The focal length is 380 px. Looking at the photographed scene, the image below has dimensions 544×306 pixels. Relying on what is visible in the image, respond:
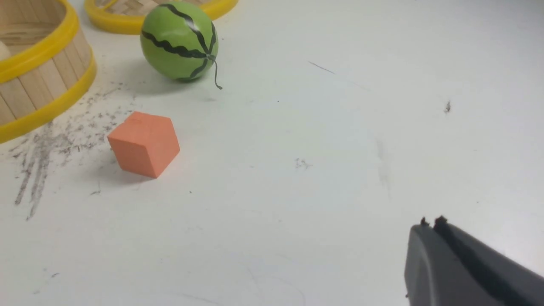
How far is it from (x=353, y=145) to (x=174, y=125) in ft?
0.54

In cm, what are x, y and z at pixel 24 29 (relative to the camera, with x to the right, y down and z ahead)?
(-31.0, -15.9, 46.6)

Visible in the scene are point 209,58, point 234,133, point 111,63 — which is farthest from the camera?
point 111,63

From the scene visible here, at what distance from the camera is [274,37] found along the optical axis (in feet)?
1.58

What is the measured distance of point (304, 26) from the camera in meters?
0.50

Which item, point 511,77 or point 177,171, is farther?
point 511,77

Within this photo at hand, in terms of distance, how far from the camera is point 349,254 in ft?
0.83

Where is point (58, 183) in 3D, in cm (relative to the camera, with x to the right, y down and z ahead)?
(-17.9, 1.9, 31.3)

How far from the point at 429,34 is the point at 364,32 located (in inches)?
3.00

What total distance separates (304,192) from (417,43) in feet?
0.86

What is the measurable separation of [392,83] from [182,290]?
28.1 centimetres

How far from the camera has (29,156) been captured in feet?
1.11

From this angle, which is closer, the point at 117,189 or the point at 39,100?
the point at 117,189

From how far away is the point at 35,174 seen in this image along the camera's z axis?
323 mm

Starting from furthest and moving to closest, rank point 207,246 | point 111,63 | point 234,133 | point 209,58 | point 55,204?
1. point 111,63
2. point 209,58
3. point 234,133
4. point 55,204
5. point 207,246

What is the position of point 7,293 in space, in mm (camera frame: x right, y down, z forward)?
(-173, 85, 244)

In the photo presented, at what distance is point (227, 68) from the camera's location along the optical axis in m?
0.43

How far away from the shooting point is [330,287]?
0.24 meters

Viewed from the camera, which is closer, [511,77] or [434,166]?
[434,166]

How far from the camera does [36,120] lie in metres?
0.37

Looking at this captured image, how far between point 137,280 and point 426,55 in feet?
1.20

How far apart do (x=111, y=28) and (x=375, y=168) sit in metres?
0.40

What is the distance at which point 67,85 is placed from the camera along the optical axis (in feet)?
1.26
